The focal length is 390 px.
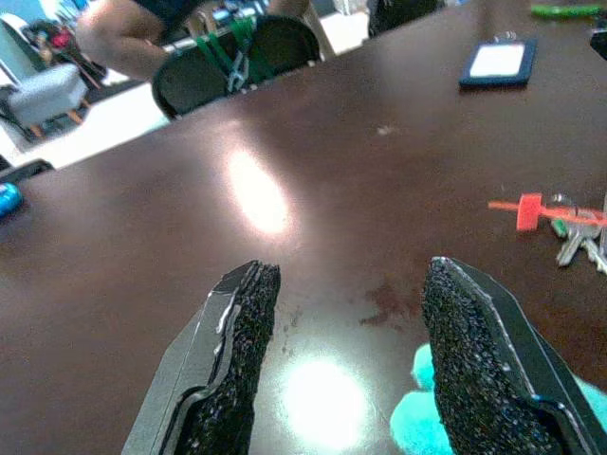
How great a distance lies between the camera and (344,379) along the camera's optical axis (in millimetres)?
225

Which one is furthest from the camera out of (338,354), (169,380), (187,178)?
(187,178)

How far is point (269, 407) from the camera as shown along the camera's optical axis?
0.224 metres

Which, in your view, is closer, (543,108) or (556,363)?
(556,363)

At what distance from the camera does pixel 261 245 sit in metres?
0.321

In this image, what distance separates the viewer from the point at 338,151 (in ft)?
1.298

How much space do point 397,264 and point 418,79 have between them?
10.97 inches

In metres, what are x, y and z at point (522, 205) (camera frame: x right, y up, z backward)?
(0.140, 0.014, -0.256)

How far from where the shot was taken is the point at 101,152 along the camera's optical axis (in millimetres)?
587

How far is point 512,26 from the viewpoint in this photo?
48.5 centimetres

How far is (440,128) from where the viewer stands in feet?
1.216

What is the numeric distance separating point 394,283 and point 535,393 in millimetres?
204

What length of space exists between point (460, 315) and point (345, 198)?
25.8 cm

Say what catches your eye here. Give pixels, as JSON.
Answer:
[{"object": "plush", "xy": [426, 416]}]

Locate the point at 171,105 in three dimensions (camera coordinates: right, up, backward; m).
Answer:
(-0.323, 0.286, -0.916)

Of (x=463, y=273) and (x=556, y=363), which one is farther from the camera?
(x=463, y=273)

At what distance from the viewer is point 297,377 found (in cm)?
23.3

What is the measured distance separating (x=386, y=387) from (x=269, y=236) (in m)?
0.157
